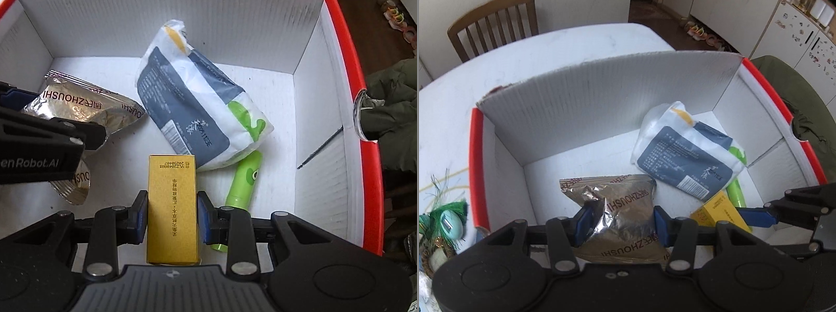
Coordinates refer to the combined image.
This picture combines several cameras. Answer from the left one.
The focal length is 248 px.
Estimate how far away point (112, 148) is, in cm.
21.2
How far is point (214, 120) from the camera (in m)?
0.163
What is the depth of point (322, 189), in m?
0.131
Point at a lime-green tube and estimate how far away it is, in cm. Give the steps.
Location: (242, 181)
Opposite edges: (234, 175), (255, 181)
Apparent size = √((255 - 234)² + (181 - 175)²) = 22 px
True size ≈ 1.6 cm
Depth = focal length × true size / apparent size = 248 × 1.6 / 22 = 18.0 cm
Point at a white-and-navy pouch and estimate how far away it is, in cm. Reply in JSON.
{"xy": [194, 102], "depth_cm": 16.8}
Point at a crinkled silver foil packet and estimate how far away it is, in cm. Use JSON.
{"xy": [82, 109], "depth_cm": 16.7}
